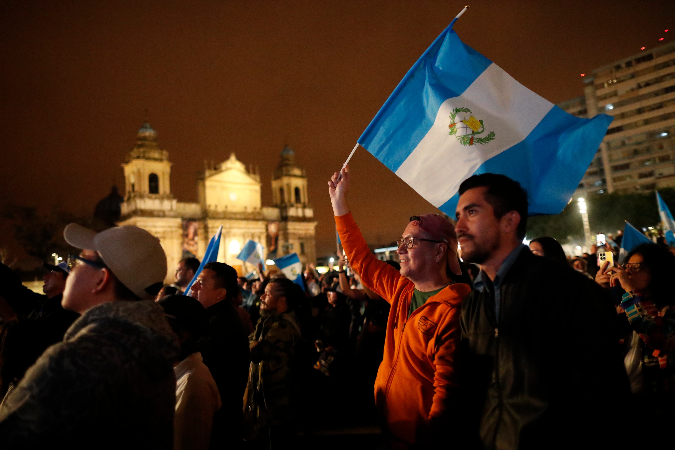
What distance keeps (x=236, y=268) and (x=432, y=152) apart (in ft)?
154

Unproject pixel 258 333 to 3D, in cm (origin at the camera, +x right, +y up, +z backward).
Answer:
(-76, -106, -415)

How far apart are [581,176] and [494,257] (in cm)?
177

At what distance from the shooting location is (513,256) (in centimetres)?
199

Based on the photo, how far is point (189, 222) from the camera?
5075 centimetres

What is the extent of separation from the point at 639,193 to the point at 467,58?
166ft

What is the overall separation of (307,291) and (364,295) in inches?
260

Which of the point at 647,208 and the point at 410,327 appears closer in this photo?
the point at 410,327

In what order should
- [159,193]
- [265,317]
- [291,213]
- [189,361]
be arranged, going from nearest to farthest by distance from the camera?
[189,361] → [265,317] → [159,193] → [291,213]

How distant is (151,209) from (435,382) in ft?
170

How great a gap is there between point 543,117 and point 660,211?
8042mm

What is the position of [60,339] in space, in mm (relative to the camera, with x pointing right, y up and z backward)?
(-2042, -844, -3152)

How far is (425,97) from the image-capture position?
3777mm

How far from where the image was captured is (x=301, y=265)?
1295cm

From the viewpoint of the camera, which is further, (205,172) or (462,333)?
(205,172)

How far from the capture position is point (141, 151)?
4956 cm

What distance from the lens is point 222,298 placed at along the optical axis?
393 cm

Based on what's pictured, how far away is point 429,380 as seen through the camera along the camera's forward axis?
2.36 meters

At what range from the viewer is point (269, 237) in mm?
57781

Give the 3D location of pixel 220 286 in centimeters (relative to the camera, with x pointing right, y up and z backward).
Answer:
(-108, -57, -394)

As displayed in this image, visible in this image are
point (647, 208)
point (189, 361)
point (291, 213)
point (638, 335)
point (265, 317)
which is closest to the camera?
point (189, 361)

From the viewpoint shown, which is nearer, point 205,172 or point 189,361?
point 189,361

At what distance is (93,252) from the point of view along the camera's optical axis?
1.87m
